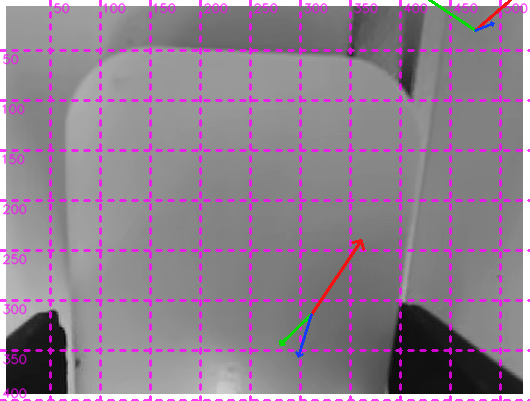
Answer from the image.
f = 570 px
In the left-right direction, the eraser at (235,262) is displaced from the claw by 0.002 m right.
